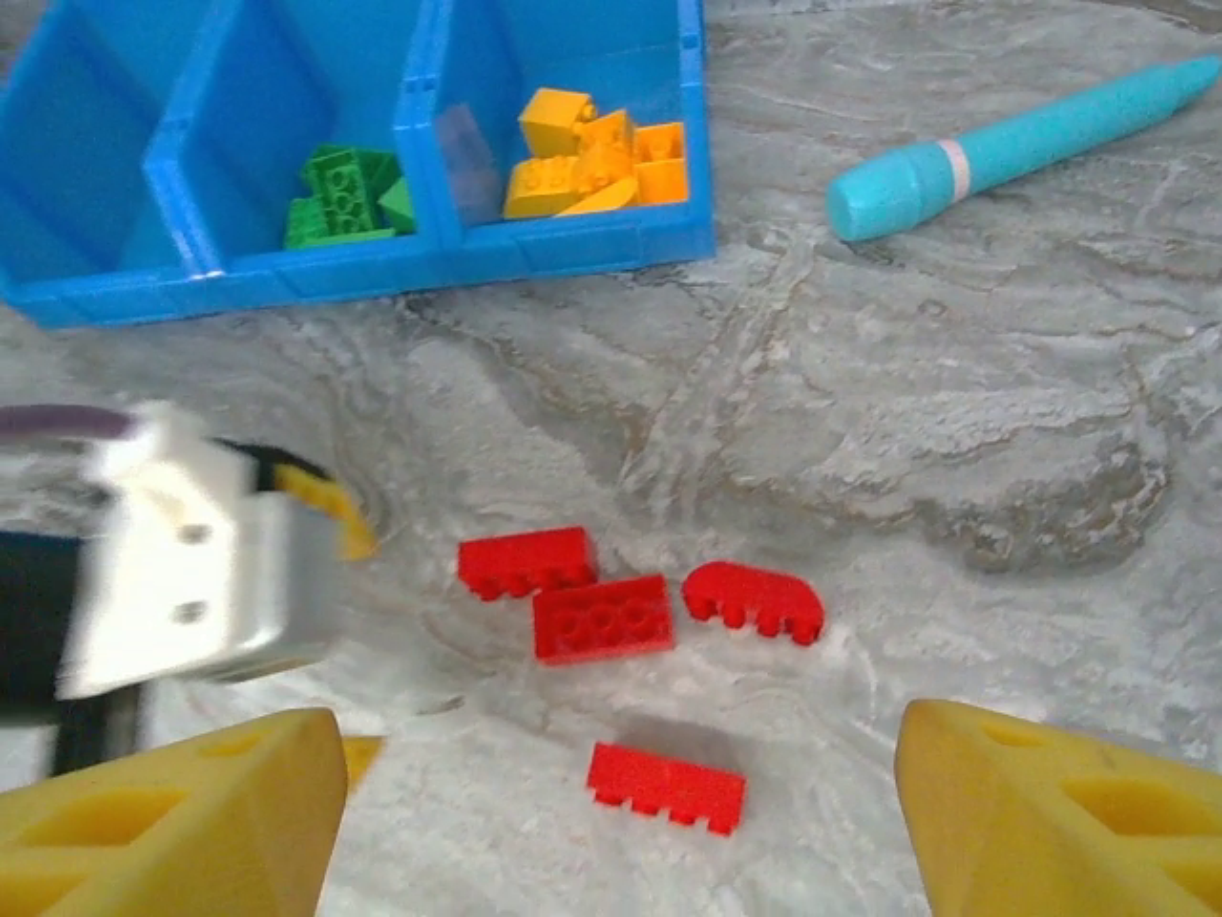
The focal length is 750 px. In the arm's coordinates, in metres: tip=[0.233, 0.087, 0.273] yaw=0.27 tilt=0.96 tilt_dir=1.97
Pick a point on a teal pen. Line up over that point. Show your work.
Teal pen: pixel (1012, 144)
Where the gripper would land: (733, 826)
Gap right in the image: about 0.186 m
Gap up in the image: about 0.334 m
Image right, in the arm's axes = (cos(yaw), sin(yaw)) = (cos(0.27), sin(0.27)) = (0.964, 0.267)
Image up, in the arm's axes = (-sin(yaw), cos(yaw)) = (-0.267, 0.964)
Move = gap right * image right + gap up * image up = 0.186 * (0.964, 0.267) + 0.334 * (-0.267, 0.964) = (0.090, 0.372) m
New position = tip + move = (0.233, 0.087) + (0.090, 0.372) = (0.323, 0.459) m
Length of the move = sqrt(0.090^2 + 0.372^2) = 0.383 m
Already lined up (within 0.02 m)? 0.383 >= 0.02, so no
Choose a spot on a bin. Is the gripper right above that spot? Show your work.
Bin: pixel (573, 245)
Where the gripper would land: (733, 826)
Gap right in the image: about -0.061 m
Gap up in the image: about 0.293 m
Image right, in the arm's axes = (cos(yaw), sin(yaw)) = (cos(0.27), sin(0.27)) = (0.964, 0.267)
Image up, in the arm's axes = (-sin(yaw), cos(yaw)) = (-0.267, 0.964)
Move = gap right * image right + gap up * image up = -0.061 * (0.964, 0.267) + 0.293 * (-0.267, 0.964) = (-0.137, 0.266) m
New position = tip + move = (0.233, 0.087) + (-0.137, 0.266) = (0.096, 0.353) m
Length of the move = sqrt((-0.137)^2 + 0.266^2) = 0.299 m
Lined up (within 0.02 m)? 0.299 >= 0.02, so no
